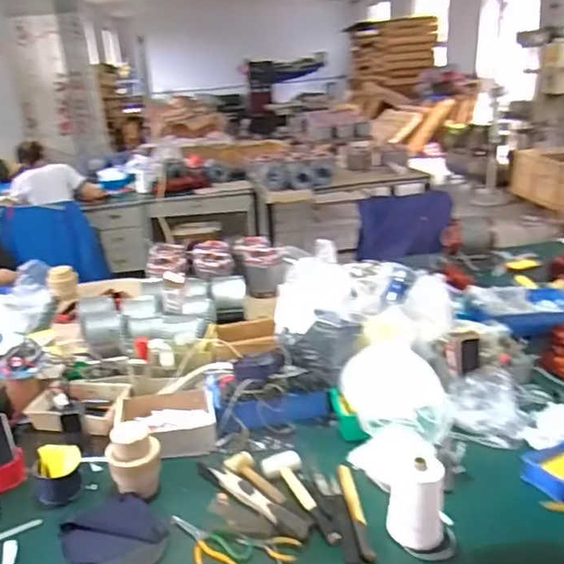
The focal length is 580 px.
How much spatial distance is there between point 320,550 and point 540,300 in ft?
4.475

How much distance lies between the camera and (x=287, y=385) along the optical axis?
1473 millimetres

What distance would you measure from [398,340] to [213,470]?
0.648 metres

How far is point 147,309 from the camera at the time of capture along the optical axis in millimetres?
1964

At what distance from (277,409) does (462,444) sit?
444mm

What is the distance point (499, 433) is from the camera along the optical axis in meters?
1.414

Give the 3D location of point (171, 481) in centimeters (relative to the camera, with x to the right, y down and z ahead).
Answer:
(-24.9, 45.3, 126.1)

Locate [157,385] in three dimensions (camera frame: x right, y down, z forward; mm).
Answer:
(-362, 302, 1636)

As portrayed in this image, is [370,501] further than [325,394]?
No

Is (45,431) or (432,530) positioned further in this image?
(45,431)

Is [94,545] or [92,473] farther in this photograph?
[92,473]

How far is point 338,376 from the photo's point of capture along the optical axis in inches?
59.57

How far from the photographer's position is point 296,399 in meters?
1.470

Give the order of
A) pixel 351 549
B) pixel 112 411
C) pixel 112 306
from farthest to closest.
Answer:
pixel 112 306 → pixel 112 411 → pixel 351 549

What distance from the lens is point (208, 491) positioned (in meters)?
1.215

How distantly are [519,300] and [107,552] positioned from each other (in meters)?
1.600

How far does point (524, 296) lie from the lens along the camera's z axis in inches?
82.38

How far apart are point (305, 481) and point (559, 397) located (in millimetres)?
769

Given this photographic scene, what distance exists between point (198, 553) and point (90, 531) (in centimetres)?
23.3

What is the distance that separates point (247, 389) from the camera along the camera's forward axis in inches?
56.50

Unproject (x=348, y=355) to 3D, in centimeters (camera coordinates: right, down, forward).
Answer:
(17.7, 20.1, 156.7)

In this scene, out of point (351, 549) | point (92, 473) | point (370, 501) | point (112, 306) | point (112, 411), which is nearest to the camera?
point (351, 549)

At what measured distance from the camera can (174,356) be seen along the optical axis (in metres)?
1.629
